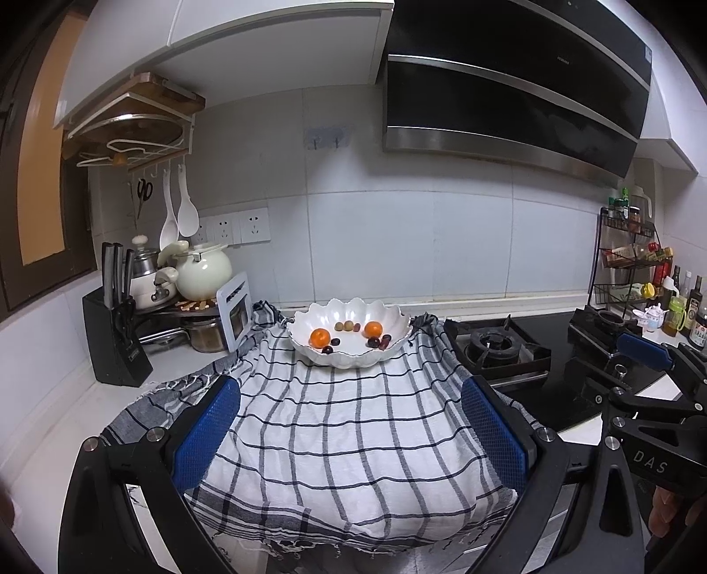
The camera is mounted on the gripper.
Prompt: Find the depth of point (x=269, y=125). Measure in cm.
Response: about 60.1 cm

Prompt: Which is more close to camera, point (x=267, y=87) or point (x=483, y=277)?
Response: point (x=267, y=87)

Prompt: How far into the scene is point (x=424, y=228), counting from the camera? Measure in cm.
Response: about 71.2 cm

Prompt: I'm trying to tell which is farther from the camera, point (x=400, y=450) or point (x=238, y=262).
Response: point (x=238, y=262)

Prompt: Give me the direct distance from point (x=483, y=277) to point (x=424, y=228). Measure in cm.
Response: about 24.4 cm

Prompt: Find out if point (x=191, y=307) is farther than 100 cm from the camera
Answer yes or no.
Response: no

